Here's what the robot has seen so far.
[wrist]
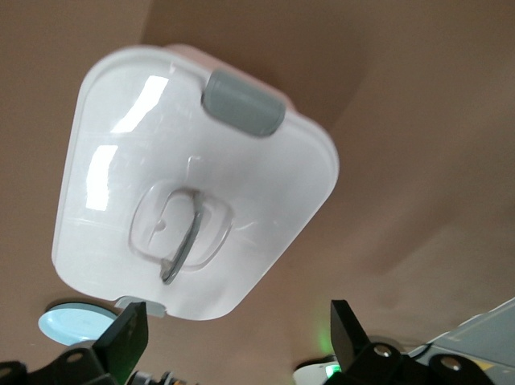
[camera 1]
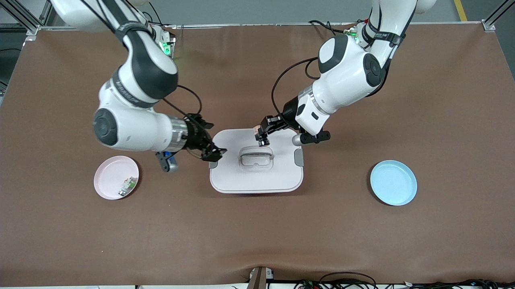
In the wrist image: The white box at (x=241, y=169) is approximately 23.6 cm in width.
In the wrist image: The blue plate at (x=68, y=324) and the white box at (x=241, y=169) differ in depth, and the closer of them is the white box.
